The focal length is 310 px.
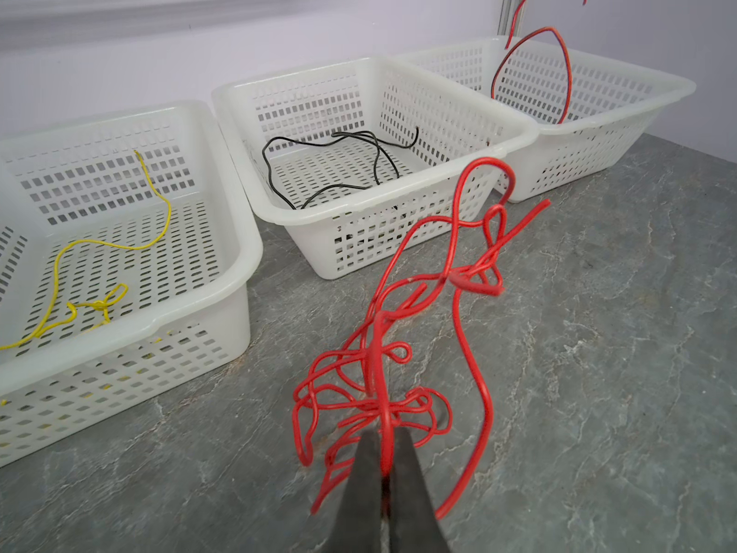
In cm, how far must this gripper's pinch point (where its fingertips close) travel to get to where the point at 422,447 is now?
13.3

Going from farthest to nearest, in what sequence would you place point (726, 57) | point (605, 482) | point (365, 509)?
point (726, 57) → point (605, 482) → point (365, 509)

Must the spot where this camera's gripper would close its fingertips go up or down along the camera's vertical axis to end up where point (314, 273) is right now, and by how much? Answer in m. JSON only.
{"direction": "up", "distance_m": 0.052}

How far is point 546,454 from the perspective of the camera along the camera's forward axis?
0.201 meters

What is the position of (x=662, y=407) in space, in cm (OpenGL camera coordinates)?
(20.9, -8.7, -21.5)

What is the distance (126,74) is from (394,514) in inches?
22.70

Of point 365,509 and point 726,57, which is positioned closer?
point 365,509

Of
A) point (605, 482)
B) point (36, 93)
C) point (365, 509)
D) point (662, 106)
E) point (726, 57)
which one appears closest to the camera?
point (365, 509)

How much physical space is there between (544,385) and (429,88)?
34.3 centimetres

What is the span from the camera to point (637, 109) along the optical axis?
304 mm

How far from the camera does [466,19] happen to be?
2.089 feet

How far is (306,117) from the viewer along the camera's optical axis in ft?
1.579

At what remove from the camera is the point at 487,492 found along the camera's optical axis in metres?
0.190

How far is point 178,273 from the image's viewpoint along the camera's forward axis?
32.8cm

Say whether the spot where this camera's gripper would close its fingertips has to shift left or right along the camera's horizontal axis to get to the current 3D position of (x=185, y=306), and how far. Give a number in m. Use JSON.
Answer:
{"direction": "left", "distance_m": 0.096}

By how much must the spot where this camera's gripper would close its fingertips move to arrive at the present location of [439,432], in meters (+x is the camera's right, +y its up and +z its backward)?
(0.047, -0.051, -0.119)

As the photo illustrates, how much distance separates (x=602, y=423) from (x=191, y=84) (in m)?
0.614

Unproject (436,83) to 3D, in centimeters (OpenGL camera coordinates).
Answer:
(8.4, 22.2, -37.7)

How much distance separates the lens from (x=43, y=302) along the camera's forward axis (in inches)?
12.29

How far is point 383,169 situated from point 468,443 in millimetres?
347

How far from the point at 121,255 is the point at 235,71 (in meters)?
0.314

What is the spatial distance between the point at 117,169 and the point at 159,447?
318 mm

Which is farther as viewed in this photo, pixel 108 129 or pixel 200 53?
pixel 200 53

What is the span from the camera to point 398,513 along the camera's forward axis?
65mm

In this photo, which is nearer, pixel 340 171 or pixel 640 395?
pixel 640 395

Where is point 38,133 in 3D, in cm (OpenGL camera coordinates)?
(-35.4, 14.3, -34.3)

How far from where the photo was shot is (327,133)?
19.84 inches
